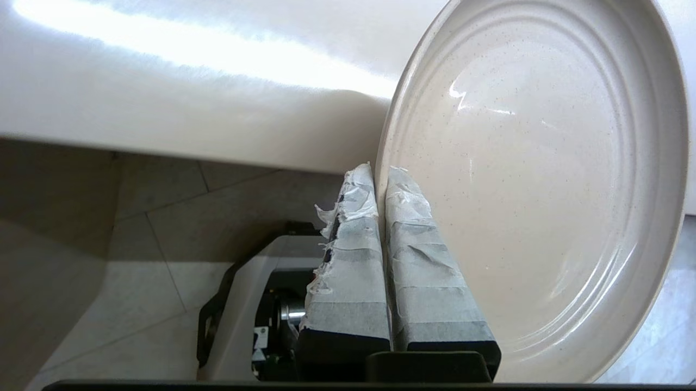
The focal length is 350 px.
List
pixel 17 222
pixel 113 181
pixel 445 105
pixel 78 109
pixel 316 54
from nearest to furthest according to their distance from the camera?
1. pixel 445 105
2. pixel 78 109
3. pixel 316 54
4. pixel 17 222
5. pixel 113 181

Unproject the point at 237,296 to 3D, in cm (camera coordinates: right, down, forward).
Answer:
(-28.4, 24.3, 89.9)

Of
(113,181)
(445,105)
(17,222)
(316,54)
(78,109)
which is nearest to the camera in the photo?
(445,105)

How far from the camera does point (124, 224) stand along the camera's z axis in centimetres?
98.6

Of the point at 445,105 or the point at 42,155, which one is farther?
the point at 42,155

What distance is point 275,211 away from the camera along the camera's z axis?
114.2cm

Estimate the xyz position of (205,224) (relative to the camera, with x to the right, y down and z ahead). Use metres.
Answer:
(-0.436, 0.069, 1.067)

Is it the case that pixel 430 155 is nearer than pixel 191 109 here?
Yes

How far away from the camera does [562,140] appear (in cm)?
17.7

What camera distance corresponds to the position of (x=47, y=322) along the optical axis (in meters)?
0.589

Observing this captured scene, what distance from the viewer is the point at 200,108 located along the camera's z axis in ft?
0.687

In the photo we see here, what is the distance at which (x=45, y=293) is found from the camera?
562mm

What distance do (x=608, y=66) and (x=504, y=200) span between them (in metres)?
0.082

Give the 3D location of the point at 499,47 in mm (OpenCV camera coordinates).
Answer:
(68, -70, 157)

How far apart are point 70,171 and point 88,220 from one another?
179mm

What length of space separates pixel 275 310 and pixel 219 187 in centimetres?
40.9

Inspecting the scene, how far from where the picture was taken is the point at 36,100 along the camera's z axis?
0.182 meters

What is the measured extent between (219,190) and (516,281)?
1017 millimetres

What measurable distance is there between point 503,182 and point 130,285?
3.661ft

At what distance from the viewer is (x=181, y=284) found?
1.054m

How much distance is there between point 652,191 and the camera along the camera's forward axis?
7.12 inches

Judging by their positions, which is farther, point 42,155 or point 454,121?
point 42,155

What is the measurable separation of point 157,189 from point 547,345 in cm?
106.6
